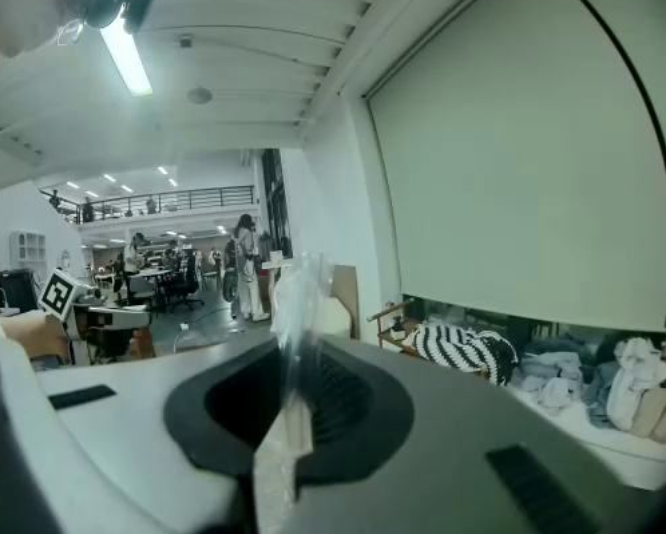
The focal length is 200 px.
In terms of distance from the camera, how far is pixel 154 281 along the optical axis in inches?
119.55

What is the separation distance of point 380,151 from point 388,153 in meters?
0.11

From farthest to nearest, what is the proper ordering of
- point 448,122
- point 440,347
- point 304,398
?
point 448,122
point 440,347
point 304,398

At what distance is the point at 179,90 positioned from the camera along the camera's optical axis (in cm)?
116.0

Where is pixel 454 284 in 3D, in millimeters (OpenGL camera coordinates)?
(841, -137, -1360)

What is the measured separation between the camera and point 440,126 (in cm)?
111.4

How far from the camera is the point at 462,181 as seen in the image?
3.699 ft

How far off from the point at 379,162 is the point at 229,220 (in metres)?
3.67

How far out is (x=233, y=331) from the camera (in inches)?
98.39

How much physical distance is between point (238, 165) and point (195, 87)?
11.958 ft

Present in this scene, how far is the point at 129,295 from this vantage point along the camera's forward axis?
2465mm

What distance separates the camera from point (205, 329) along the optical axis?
8.095 feet

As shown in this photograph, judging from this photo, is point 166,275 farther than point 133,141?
Yes

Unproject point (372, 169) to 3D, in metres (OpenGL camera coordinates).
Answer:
(0.367, 0.843, -1.662)

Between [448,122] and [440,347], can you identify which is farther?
[448,122]

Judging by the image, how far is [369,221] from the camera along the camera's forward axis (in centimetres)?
170.9

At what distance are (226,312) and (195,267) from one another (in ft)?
4.07
